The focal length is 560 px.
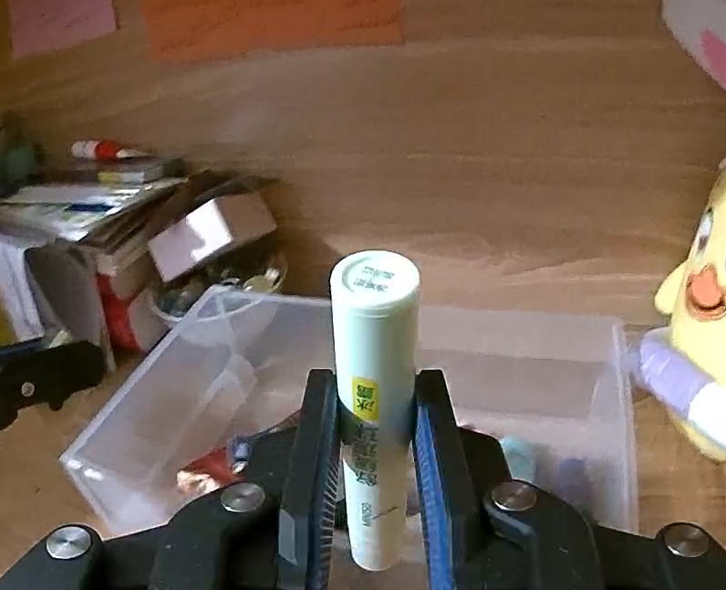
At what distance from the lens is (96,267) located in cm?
39.5

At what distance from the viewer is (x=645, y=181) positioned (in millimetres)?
338

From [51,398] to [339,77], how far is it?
0.931 feet

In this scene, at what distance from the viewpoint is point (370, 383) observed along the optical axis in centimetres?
10.4

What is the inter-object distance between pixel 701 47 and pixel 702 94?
0.039m

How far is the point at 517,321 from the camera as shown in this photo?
12.28 inches

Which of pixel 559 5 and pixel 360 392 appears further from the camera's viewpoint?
pixel 559 5

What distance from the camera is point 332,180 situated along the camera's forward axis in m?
0.415

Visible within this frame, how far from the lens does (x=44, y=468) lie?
1.118 feet

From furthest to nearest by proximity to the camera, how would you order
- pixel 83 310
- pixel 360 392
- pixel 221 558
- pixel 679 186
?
pixel 83 310 > pixel 679 186 > pixel 360 392 > pixel 221 558

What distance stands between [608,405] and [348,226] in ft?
0.779

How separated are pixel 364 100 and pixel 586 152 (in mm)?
156

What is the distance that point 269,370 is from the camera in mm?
392

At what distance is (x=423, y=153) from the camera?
382 mm

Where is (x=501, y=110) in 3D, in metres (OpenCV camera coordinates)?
(0.090, -0.120, 0.347)

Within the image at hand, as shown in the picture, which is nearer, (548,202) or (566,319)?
(566,319)

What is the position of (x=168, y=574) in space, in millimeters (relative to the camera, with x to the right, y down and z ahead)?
(-24, 35, 62)

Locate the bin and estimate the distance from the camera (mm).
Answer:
(615, 376), 267 mm
